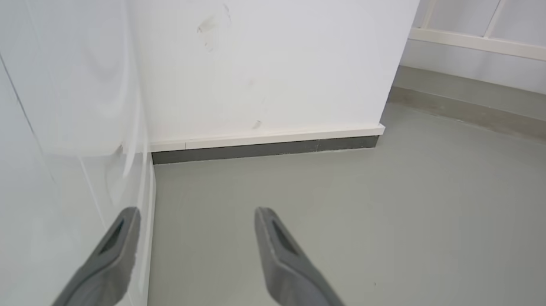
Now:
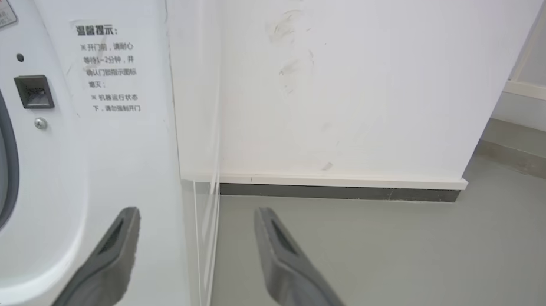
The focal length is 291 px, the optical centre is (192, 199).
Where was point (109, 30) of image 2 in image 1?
out of view
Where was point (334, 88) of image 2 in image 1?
[252, 43]
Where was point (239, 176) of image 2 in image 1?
[173, 143]
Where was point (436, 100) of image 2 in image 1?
[349, 49]
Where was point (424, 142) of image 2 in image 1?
[343, 92]
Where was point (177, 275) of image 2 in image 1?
[69, 242]
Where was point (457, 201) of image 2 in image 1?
[377, 146]
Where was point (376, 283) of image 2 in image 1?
[306, 230]
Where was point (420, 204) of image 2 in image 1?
[344, 153]
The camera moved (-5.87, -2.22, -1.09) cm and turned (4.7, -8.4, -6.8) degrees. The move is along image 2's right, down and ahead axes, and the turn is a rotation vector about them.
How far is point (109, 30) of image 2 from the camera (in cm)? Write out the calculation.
Match in image 1: out of view, so can't triangulate
Depth ≈ 15.3 cm
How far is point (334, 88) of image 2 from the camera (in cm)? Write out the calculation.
Match in image 1: (252, 43)
Lens distortion: small
Without the rotation = (252, 43) rotated by (-4.7, 8.4, 6.8) degrees = (312, 77)
Parallax in x = 312 - 334 = -22 px
Pixels from centre = 312 - 192 = 120 px
Depth = (focal length × move right - pixels from centre × move ahead) / parallax = (291 × (-5.87) - 120 × (-1.09)) / (-22) = (-1708.17 - (-130.8)) / (-22) = -1577.37 / (-22) = 71.7 cm
